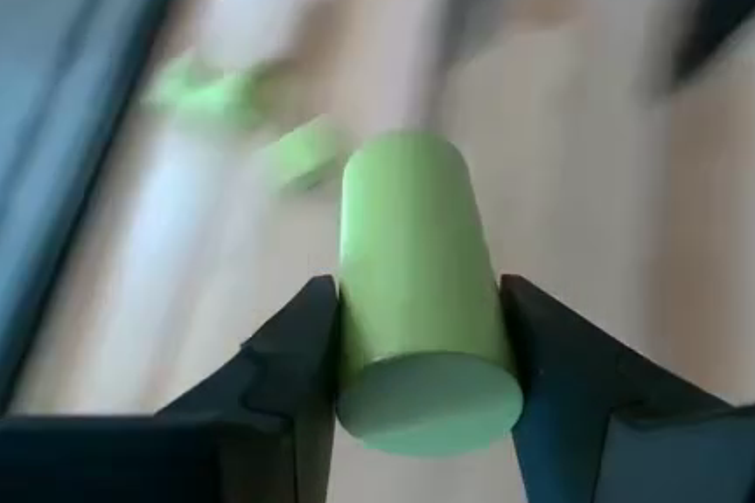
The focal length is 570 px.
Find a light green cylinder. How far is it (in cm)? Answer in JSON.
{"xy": [413, 290], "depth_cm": 8.8}
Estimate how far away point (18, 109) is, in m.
1.832
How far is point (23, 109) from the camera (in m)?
1.826
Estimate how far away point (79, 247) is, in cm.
36.4
